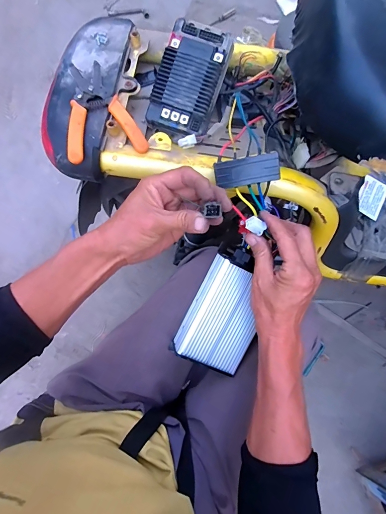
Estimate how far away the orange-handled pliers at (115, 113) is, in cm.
42.8
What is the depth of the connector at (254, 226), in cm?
37.1
